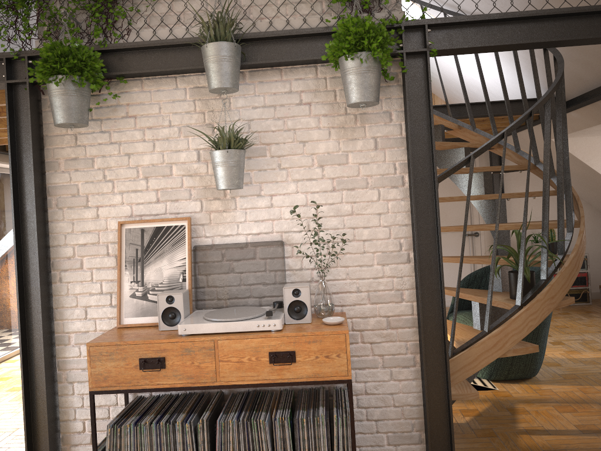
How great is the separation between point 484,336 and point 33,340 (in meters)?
2.59

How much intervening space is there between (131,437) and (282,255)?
1.17 m

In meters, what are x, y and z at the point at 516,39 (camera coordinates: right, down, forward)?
(1.17, -0.89, 2.82)

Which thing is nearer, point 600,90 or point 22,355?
point 22,355

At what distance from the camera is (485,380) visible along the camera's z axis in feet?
14.4

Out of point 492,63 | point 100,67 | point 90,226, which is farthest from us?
point 492,63

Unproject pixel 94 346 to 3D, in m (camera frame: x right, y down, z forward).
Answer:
(-0.99, 0.69, 2.50)

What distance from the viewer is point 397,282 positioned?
288 centimetres

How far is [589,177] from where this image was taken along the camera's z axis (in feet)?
21.5

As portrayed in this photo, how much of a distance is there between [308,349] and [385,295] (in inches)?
25.3

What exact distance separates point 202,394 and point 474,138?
3.45 meters

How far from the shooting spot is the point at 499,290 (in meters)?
3.62

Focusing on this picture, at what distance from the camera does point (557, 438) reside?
10.7 feet

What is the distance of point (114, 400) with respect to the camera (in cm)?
296

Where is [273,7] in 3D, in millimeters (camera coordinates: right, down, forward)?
(-154, -1101, 2931)

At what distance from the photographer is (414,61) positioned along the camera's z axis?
2.85 meters

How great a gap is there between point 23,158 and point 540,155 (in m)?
6.25

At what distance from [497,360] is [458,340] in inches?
48.6

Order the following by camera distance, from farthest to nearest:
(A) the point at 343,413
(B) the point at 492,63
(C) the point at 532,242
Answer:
(C) the point at 532,242 → (B) the point at 492,63 → (A) the point at 343,413

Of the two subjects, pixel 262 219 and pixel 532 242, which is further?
pixel 532 242

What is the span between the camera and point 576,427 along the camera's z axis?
135 inches

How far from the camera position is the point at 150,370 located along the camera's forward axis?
2.47 m
